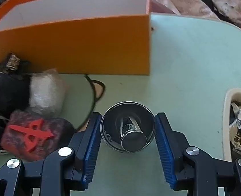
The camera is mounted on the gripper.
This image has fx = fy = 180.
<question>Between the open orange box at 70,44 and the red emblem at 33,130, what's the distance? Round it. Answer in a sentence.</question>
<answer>As the crow flies, the open orange box at 70,44 to the red emblem at 33,130 is 3 inches.</answer>
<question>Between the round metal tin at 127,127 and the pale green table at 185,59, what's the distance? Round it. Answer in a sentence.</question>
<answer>As the crow flies, the round metal tin at 127,127 to the pale green table at 185,59 is 5 inches.</answer>
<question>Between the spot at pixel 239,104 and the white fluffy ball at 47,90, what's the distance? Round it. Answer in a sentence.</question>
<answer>As the crow flies, the spot at pixel 239,104 to the white fluffy ball at 47,90 is 7 inches.</answer>
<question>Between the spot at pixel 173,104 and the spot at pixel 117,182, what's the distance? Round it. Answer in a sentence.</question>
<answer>As the crow flies, the spot at pixel 173,104 to the spot at pixel 117,182 is 3 inches.</answer>
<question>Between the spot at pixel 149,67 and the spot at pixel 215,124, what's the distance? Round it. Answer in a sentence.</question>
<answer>As the crow flies, the spot at pixel 149,67 to the spot at pixel 215,124 is 3 inches.</answer>
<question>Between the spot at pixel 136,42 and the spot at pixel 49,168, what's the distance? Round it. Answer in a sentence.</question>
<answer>As the crow flies, the spot at pixel 136,42 to the spot at pixel 49,168 is 5 inches.</answer>
